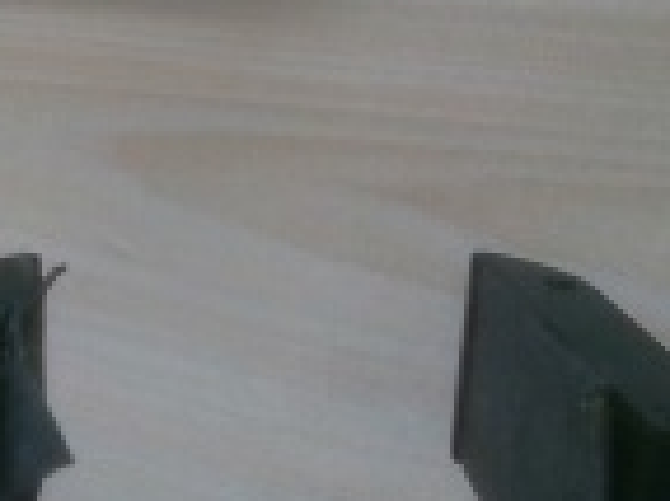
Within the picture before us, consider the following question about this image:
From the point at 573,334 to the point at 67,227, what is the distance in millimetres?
106

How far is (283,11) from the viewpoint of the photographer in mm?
188

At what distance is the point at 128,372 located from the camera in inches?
6.25

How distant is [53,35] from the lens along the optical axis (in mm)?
191

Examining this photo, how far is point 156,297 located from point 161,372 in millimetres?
13

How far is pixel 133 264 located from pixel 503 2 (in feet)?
0.257

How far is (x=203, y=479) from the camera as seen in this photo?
150 millimetres

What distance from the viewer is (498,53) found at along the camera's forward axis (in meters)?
0.179

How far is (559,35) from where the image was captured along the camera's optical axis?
0.588 feet

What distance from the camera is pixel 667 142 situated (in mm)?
168

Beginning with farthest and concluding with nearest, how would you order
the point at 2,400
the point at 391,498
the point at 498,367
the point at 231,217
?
1. the point at 231,217
2. the point at 391,498
3. the point at 498,367
4. the point at 2,400

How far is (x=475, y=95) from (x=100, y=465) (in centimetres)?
8.6

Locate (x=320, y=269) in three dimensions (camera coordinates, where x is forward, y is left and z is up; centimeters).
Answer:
(16.4, 0.3, -0.3)

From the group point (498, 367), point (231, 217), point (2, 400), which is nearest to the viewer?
point (2, 400)

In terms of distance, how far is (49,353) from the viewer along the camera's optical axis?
0.162 meters

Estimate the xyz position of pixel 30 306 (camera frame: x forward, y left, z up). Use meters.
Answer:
(0.094, 0.029, -0.005)

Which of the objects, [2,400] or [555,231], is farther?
[555,231]

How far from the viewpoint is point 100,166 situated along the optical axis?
177mm

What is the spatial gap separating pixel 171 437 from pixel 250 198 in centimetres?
4.2

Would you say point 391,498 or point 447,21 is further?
point 447,21

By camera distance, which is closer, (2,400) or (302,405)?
(2,400)

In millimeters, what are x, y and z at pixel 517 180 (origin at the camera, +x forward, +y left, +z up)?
(168, -28, 11)

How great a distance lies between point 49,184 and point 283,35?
50mm
